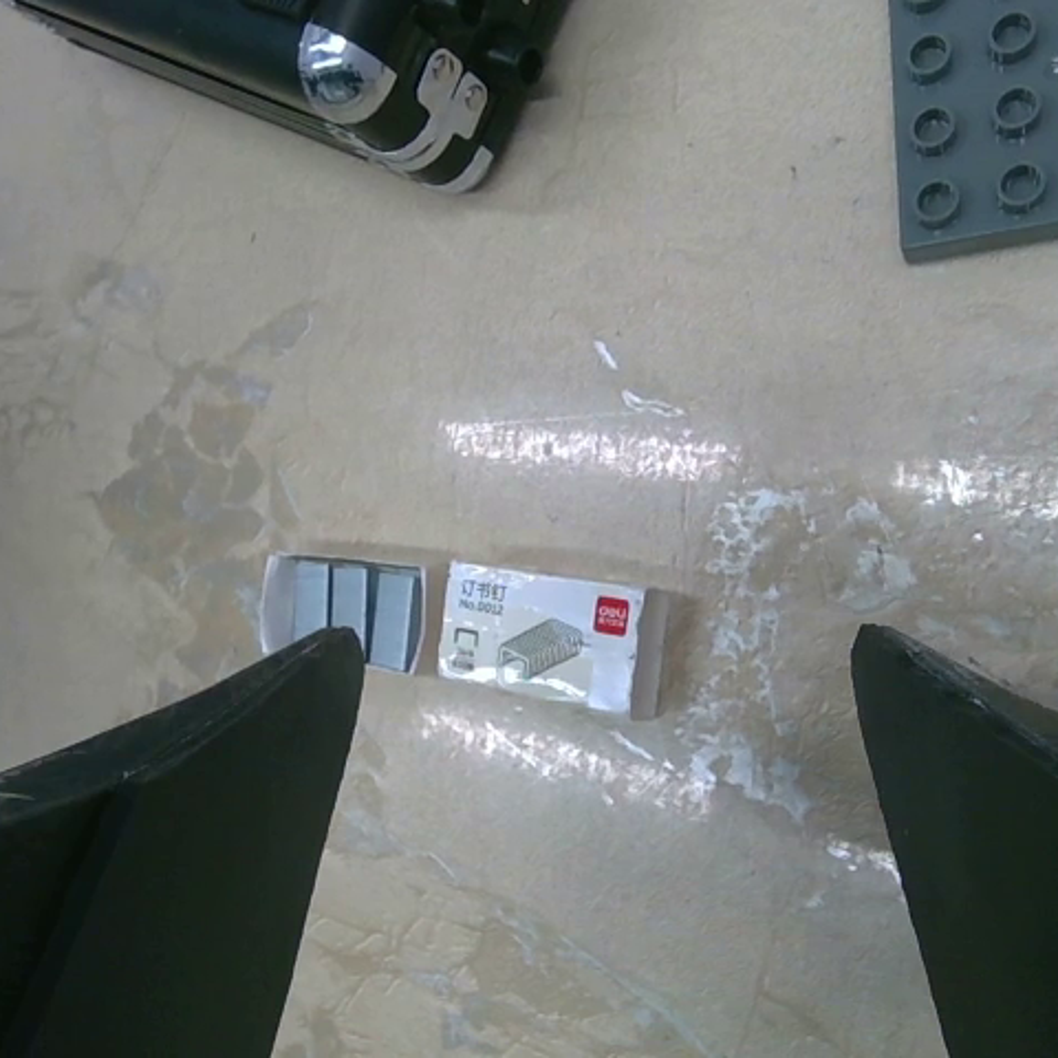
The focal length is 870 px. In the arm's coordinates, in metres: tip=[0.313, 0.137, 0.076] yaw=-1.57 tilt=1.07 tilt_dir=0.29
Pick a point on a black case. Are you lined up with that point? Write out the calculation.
Black case: pixel (408, 87)
Going straight down, the gripper lands at: (726, 646)
Offset right in the image ≈ -0.057 m
Offset up in the image ≈ 0.129 m
Image right, in the arm's axes = (cos(yaw), sin(yaw)) = (cos(-1.57), sin(-1.57)) = (0.001, -1.000)
Image up, in the arm's axes = (-sin(yaw), cos(yaw)) = (1.000, 0.001)
Move = offset right × image right + offset up × image up = -0.057 × (0.001, -1.000) + 0.129 × (1.000, 0.001) = (0.129, 0.057) m
Target = tip + move = (0.313, 0.137) + (0.129, 0.057) = (0.442, 0.194) m
Length of the move = √(0.129² + 0.057²) = 0.141 m
Lined up (within 0.02 m)? 0.141 ≥ 0.02, so no
